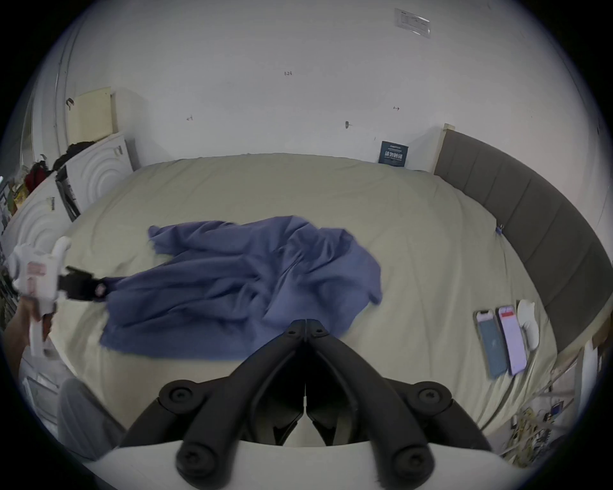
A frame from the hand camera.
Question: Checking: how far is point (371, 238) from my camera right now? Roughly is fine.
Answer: I'd say 38 cm.

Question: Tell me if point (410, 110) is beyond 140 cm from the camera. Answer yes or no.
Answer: No.

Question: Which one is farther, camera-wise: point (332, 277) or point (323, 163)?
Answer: Point (323, 163), I'd say.

